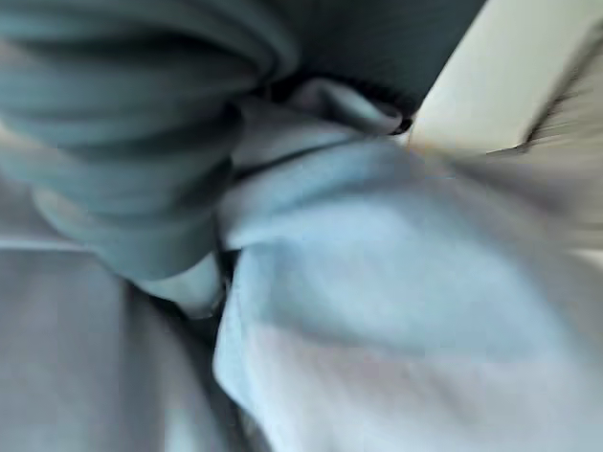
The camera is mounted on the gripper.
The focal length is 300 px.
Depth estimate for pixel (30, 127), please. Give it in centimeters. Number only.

6.0

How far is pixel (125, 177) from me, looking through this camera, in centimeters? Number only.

7.1

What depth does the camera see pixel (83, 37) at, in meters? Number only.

0.051

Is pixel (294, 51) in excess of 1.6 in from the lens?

Yes

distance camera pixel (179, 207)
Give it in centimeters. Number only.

8.4

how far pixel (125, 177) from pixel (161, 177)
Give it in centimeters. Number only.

0.8

